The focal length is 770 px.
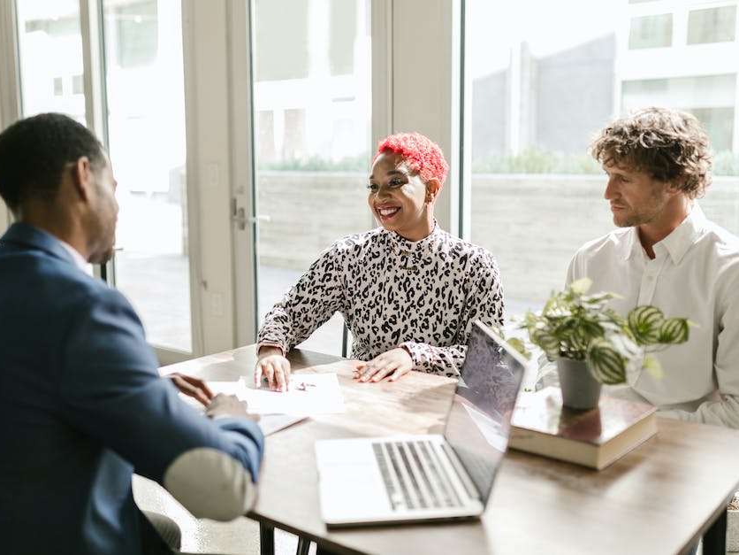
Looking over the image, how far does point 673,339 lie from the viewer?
1.27 m

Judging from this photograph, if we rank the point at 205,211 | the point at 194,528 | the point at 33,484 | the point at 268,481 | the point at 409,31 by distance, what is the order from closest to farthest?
the point at 33,484 → the point at 268,481 → the point at 194,528 → the point at 409,31 → the point at 205,211

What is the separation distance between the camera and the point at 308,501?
44.8 inches

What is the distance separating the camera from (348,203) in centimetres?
344

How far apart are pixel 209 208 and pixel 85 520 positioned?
119 inches

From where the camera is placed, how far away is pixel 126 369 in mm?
969

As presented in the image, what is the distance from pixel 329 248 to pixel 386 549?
1.27 metres

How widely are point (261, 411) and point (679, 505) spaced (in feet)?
2.54

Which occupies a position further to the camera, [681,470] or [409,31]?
[409,31]

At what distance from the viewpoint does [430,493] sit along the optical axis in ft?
3.71

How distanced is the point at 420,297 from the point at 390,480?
0.94 metres

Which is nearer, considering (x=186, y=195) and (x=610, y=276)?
(x=610, y=276)

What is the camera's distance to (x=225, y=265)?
12.8 feet

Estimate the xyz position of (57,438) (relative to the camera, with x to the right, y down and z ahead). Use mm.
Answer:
(-403, 208, 986)

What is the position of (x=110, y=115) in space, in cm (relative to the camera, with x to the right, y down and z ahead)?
(-154, -96, 452)

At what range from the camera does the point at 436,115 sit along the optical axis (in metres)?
2.99

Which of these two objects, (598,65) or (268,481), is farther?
(598,65)

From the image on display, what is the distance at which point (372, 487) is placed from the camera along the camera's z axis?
116cm

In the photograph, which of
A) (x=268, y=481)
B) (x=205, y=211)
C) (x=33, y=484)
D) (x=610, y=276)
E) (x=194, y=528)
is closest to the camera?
(x=33, y=484)

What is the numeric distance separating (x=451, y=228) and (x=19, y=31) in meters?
3.55

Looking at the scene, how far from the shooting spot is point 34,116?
1.12 m

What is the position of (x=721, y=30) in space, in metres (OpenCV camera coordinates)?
(1.11, -0.78, 2.42)

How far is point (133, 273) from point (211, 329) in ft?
3.12
